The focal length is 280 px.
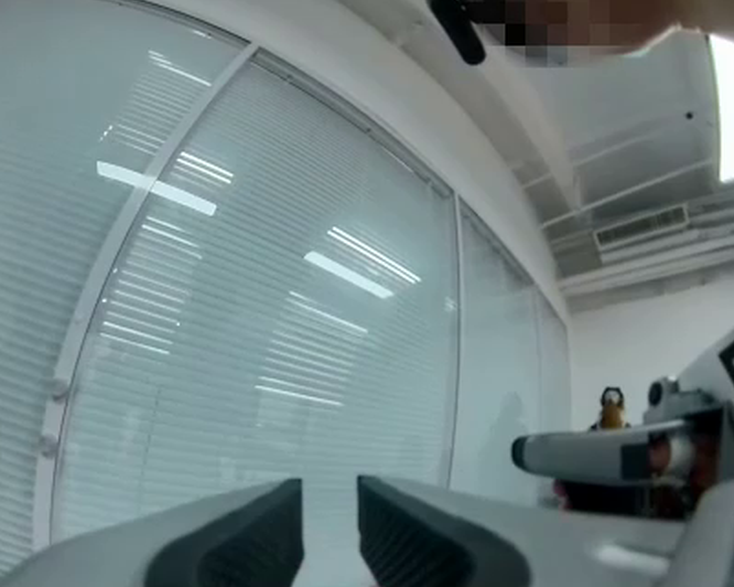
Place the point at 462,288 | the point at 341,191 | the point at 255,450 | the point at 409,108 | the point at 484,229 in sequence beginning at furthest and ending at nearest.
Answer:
the point at 484,229, the point at 409,108, the point at 462,288, the point at 341,191, the point at 255,450

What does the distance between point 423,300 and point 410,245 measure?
231 mm

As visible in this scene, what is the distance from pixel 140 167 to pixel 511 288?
6.692 feet

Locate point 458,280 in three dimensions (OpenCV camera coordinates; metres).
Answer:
(0.434, -0.067, 1.326)

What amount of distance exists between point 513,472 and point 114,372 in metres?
1.88

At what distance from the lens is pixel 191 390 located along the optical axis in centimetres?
46.8

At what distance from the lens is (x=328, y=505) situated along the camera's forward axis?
22.97 inches

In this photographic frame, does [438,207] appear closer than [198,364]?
No

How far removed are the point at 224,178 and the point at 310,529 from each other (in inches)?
37.79

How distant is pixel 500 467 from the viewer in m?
1.24

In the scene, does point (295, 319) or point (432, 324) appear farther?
point (432, 324)

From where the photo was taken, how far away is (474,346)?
128.3 centimetres

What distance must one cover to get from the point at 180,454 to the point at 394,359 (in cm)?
67.7

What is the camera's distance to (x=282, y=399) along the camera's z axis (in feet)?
1.97

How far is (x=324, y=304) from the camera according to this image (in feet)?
2.52

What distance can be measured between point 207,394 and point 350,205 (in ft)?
2.50

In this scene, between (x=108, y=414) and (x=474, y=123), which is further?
(x=474, y=123)

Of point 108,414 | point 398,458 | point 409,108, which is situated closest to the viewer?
point 108,414

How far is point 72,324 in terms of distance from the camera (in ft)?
1.11

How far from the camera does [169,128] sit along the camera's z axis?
1.929 feet

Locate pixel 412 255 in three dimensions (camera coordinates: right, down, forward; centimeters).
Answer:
(18.4, -15.5, 113.1)

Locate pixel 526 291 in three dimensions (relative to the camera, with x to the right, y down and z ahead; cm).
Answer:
(125.2, -4.6, 210.2)

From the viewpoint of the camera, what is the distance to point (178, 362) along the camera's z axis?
469 mm
